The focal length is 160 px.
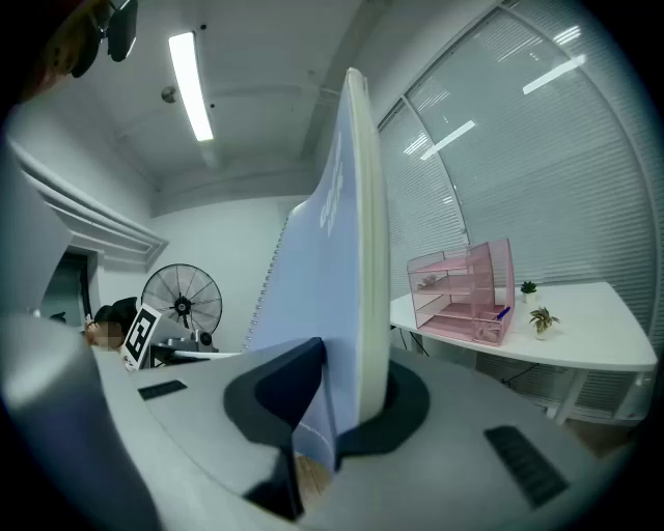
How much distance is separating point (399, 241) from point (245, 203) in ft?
7.842

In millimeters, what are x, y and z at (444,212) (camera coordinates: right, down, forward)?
(767, -345, 910)

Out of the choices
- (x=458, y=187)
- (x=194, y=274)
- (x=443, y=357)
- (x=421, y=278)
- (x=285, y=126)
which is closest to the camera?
(x=421, y=278)

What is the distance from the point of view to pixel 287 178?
2587 mm

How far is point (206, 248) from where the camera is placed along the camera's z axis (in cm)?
203.4

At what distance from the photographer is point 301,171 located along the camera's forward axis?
2689mm

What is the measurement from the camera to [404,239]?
1.305m

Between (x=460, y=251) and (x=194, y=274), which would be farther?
(x=194, y=274)

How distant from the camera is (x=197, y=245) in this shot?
6.537 ft

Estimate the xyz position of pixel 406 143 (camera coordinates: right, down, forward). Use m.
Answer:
(0.603, -0.972, 1.028)

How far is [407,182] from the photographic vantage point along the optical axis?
1.137m

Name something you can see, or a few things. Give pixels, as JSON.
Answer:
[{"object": "organizer", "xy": [463, 290]}, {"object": "notebook", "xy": [349, 269]}]

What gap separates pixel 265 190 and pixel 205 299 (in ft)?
6.571

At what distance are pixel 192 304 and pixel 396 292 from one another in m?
2.009

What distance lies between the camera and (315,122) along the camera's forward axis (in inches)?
79.92

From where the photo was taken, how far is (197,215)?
2044mm

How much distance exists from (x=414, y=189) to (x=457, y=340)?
3.671ft

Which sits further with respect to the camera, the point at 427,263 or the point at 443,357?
the point at 443,357
